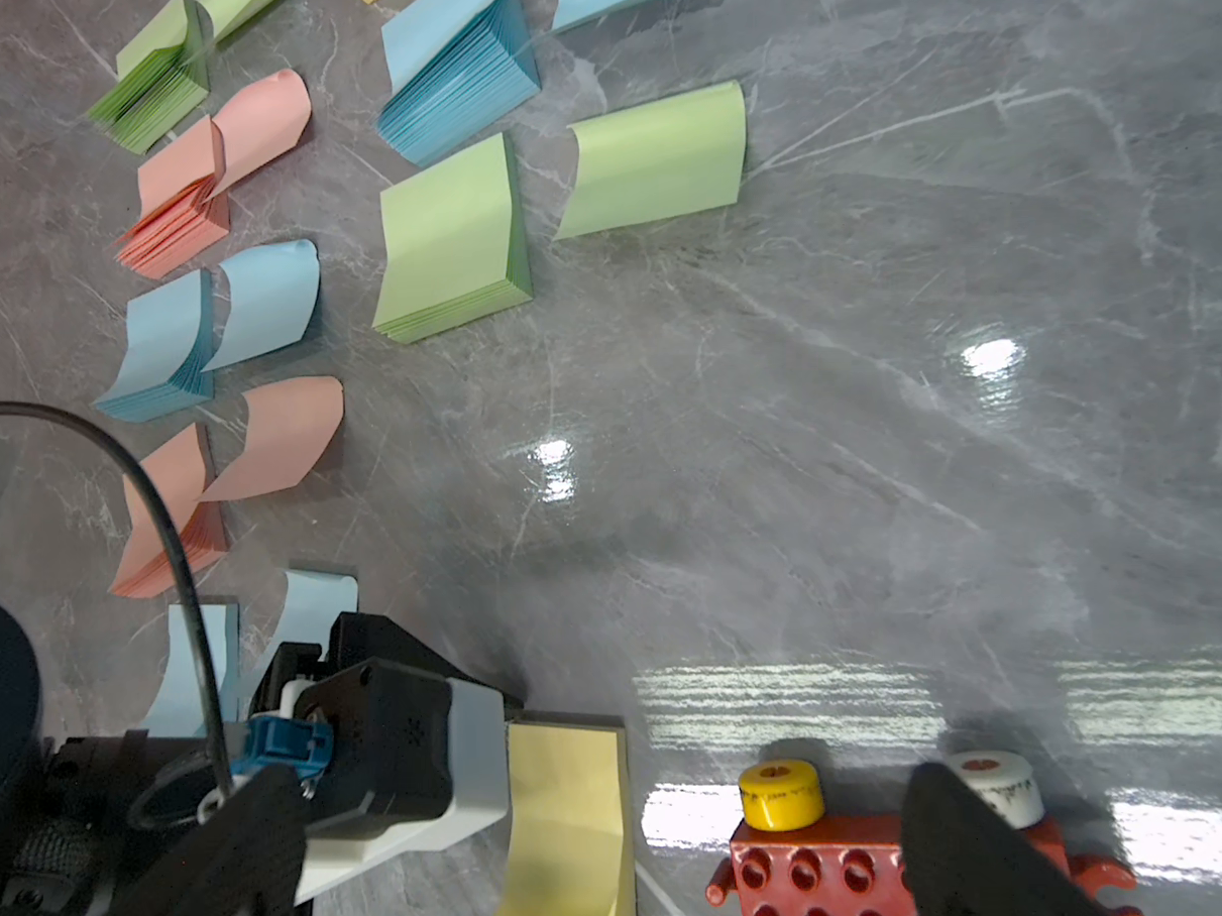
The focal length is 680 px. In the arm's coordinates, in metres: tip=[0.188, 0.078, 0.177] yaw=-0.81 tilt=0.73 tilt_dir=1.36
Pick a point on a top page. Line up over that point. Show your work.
Top page: pixel (561, 913)
Spot straight below the gripper: (820, 615)
Error right in the image ≈ -0.094 m
Error up in the image ≈ -0.108 m
Image right, in the arm's axes = (cos(yaw), sin(yaw)) = (cos(-0.81), sin(-0.81)) = (0.689, -0.724)
Image up, in the arm's axes = (-sin(yaw), cos(yaw)) = (0.724, 0.689)
Move = error right · image right + error up · image up = -0.094 · (0.689, -0.724) + (-0.108) · (0.724, 0.689) = (-0.143, -0.006) m
Goal = tip + move = (0.188, 0.078) + (-0.143, -0.006) = (0.045, 0.072) m
Distance to move = √((-0.143)² + (-0.006)²) = 0.143 m
Lined up before the move (within 0.02 m)? 0.143 ≥ 0.02, so no
